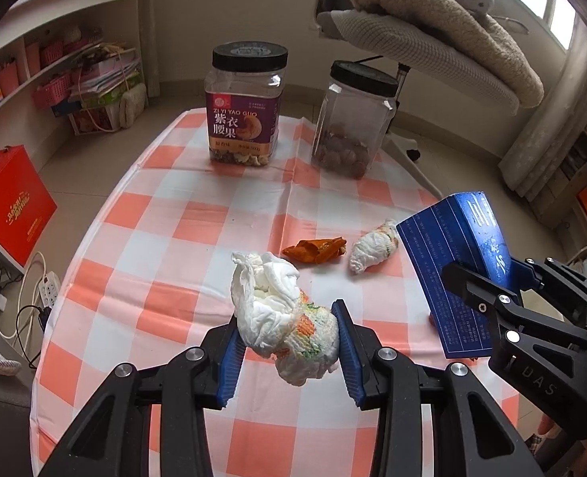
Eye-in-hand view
**From the camera, how far is the spot at pixel (401, 108)?**
Somewhere near 1040 mm.

**How far does the camera sit from the spot at pixel (158, 302)?**
Approximately 213 mm.

**How far does the camera sit from the spot at pixel (415, 342)?**
Its depth is about 224 mm.

